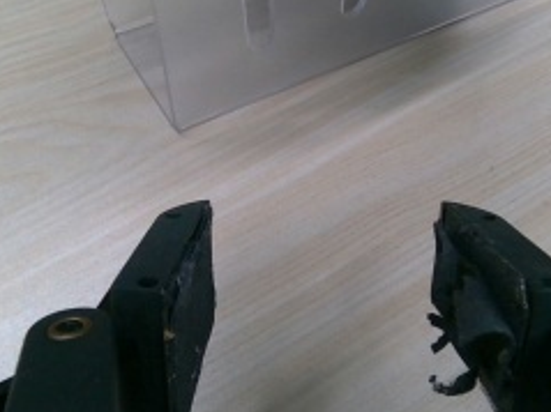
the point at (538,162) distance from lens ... 0.19 m
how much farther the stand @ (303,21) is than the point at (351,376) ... 0.04 m
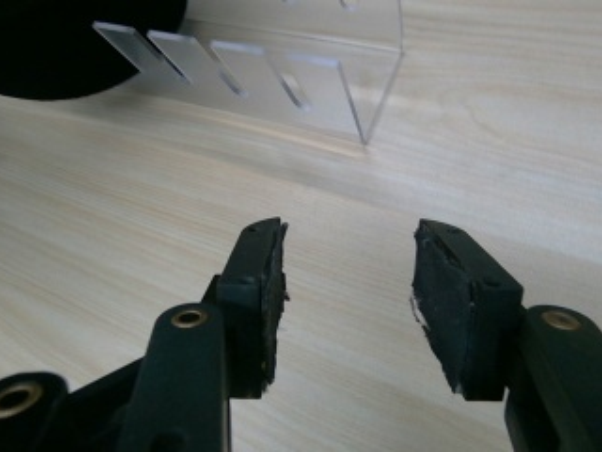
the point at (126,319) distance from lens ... 0.24 m
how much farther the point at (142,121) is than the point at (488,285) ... 0.21 m
